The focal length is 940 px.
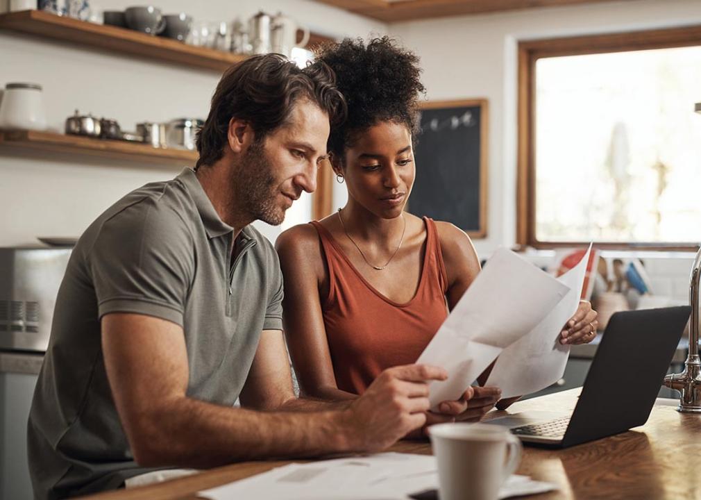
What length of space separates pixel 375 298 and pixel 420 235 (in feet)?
0.71

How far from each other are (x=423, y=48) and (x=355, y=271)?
3.72m

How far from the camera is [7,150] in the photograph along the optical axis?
11.5ft

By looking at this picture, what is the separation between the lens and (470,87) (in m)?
5.33

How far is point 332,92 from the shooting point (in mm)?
1811

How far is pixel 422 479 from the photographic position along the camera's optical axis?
3.85 ft

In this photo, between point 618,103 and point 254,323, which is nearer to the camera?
point 254,323

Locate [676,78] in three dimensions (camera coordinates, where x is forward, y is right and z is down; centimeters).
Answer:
(500, 174, -91)

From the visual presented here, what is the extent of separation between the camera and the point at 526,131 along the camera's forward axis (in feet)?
17.6

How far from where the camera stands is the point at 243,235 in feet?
5.79

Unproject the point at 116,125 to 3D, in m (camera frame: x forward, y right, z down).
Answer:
(3.67, -0.92, -0.49)

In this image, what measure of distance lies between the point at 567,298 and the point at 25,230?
256 centimetres

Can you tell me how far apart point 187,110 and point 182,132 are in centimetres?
37

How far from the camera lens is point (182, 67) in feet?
14.0

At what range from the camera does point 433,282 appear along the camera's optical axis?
2039mm

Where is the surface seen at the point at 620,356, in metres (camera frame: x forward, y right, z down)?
(1.50, 0.43, 0.17)

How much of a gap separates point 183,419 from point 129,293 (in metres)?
0.21

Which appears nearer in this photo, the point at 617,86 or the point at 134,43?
the point at 134,43

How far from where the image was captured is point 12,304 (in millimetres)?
3184

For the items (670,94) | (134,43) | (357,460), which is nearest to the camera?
(357,460)

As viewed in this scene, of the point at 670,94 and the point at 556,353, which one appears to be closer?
the point at 556,353

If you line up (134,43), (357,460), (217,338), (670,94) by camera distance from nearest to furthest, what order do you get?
(357,460), (217,338), (134,43), (670,94)

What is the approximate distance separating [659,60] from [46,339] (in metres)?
3.57
